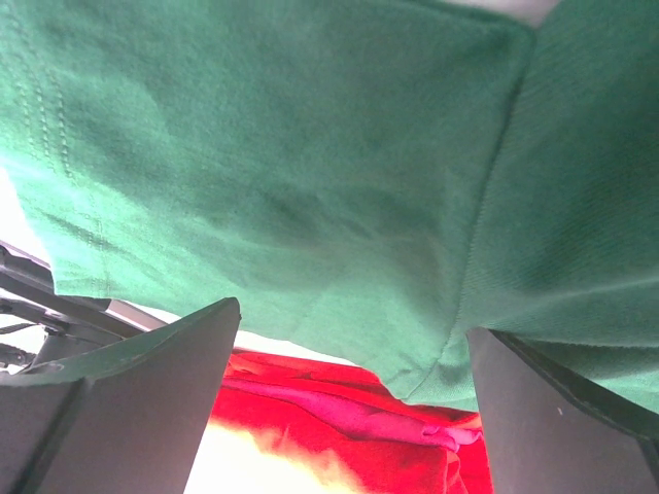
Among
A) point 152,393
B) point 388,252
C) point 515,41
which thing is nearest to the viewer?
point 515,41

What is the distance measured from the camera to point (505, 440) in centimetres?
11.1

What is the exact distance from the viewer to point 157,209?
0.419 ft

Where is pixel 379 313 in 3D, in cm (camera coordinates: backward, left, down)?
(-14.8, -1.8, 2.2)

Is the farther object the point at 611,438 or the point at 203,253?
the point at 203,253

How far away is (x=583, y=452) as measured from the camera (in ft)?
0.262

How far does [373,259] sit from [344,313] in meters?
0.039

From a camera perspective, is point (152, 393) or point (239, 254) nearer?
point (152, 393)

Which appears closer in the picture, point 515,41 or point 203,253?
point 515,41

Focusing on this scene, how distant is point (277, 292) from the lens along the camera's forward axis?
155mm

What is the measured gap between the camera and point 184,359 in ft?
0.336

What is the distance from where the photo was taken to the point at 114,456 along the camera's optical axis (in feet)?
0.258

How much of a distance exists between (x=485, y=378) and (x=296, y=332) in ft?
0.284

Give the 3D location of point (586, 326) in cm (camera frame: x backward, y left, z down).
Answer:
(-11.7, -7.5, 2.2)

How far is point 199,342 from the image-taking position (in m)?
0.110

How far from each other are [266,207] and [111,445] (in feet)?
0.223

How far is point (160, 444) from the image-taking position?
0.313 ft

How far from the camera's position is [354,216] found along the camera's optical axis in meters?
0.110

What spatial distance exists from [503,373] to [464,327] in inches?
0.92

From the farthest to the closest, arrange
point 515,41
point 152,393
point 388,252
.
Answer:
point 388,252
point 152,393
point 515,41

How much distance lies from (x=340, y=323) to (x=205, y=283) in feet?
0.186

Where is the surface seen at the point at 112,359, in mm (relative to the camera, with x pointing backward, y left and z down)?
(-82, 45, 22)

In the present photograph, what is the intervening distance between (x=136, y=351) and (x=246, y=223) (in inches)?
1.97
